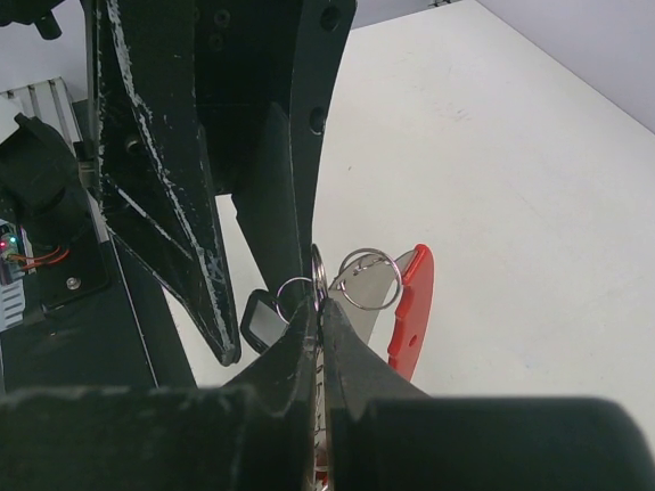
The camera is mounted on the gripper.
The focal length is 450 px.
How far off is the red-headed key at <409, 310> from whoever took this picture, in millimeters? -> Roughly 208mm
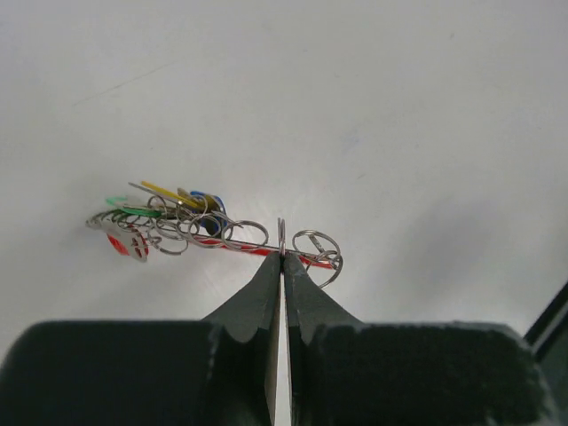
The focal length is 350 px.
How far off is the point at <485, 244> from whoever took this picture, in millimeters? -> Roughly 403mm
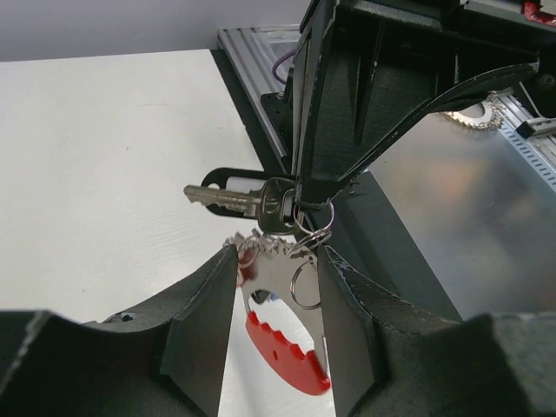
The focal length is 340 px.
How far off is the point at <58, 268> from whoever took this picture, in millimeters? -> Roughly 382mm
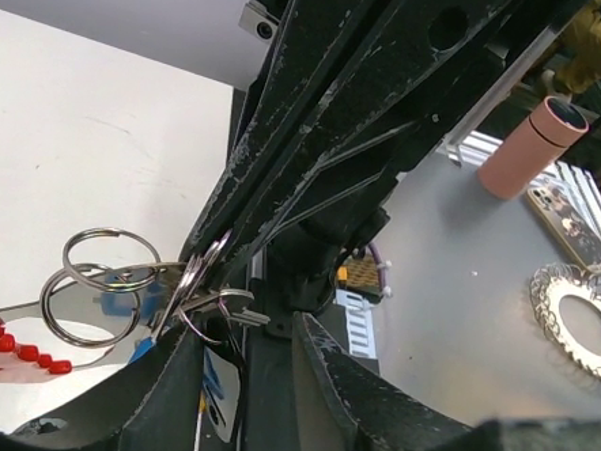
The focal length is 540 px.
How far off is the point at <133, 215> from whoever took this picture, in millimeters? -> Roughly 497mm
